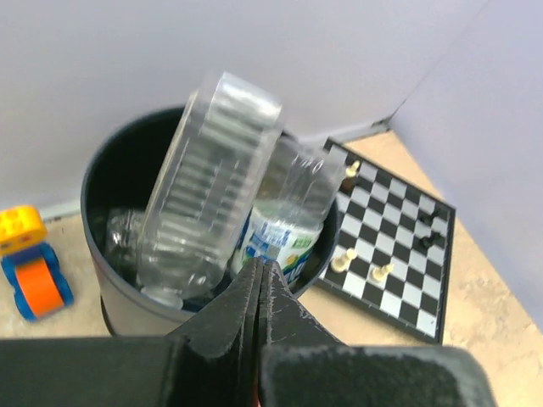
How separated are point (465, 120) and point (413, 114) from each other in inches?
5.02

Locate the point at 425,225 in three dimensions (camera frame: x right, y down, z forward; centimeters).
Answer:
(30.8, 4.3, 71.6)

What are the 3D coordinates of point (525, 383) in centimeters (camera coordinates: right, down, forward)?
(45.5, 32.3, 62.7)

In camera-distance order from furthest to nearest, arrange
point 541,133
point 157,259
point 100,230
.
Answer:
point 541,133 > point 100,230 > point 157,259

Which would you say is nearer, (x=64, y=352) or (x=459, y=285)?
(x=64, y=352)

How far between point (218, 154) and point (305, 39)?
0.972 feet

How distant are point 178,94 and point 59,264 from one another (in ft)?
0.916

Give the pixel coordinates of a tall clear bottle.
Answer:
(207, 187)

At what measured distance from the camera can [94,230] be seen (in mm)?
302

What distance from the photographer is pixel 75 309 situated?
0.475m

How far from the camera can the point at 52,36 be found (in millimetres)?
344

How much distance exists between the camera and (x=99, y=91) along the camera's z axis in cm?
42.2

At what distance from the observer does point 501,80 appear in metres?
0.664

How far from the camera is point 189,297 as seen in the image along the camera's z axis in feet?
1.004

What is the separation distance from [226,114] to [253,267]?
7.53 inches

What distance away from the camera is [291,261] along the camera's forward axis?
1.090 feet

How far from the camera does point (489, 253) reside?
767mm

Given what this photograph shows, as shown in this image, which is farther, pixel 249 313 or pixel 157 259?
pixel 157 259
